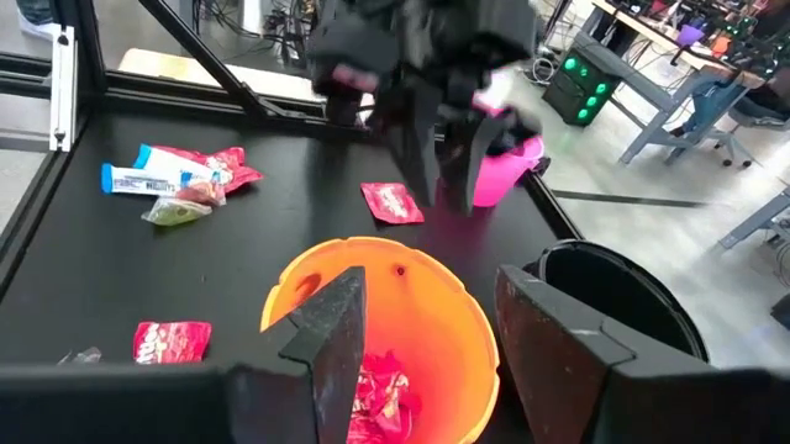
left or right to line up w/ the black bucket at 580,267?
right
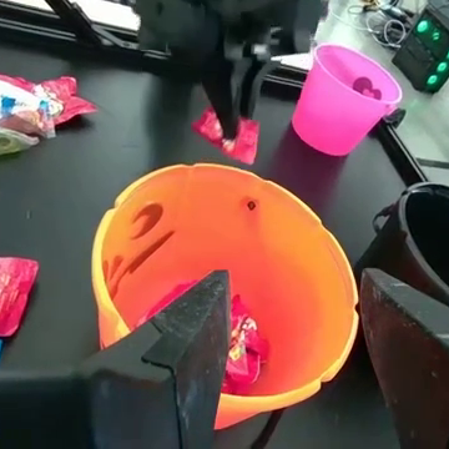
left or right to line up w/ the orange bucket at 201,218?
left
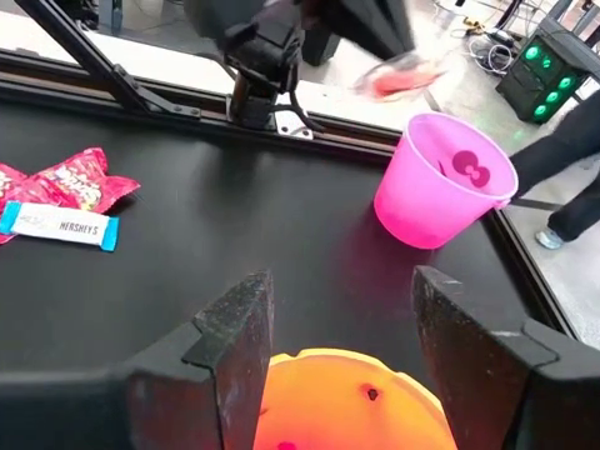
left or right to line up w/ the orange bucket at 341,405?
right
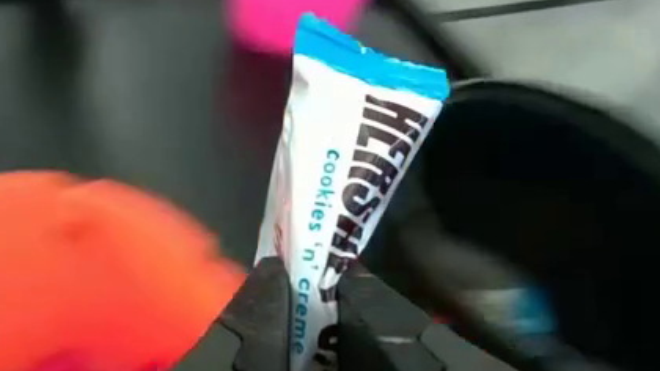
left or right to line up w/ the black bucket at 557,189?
right
